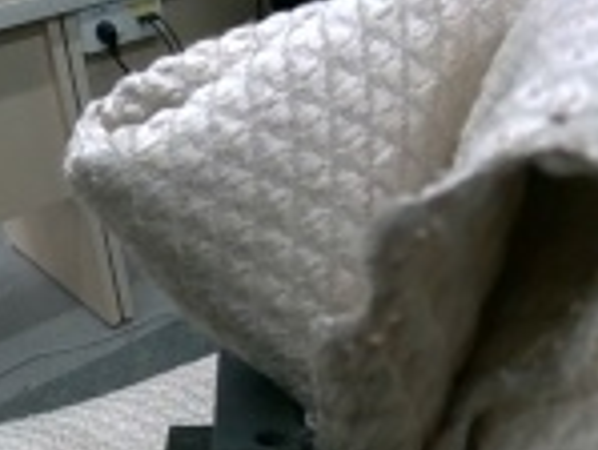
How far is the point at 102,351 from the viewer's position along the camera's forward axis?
5.963 ft

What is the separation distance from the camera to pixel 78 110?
165.4 cm

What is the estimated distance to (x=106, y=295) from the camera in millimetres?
1876

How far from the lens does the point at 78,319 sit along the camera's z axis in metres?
1.93

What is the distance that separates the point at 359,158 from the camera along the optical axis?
0.257ft

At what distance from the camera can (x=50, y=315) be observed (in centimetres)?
196.4

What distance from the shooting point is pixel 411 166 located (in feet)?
0.26
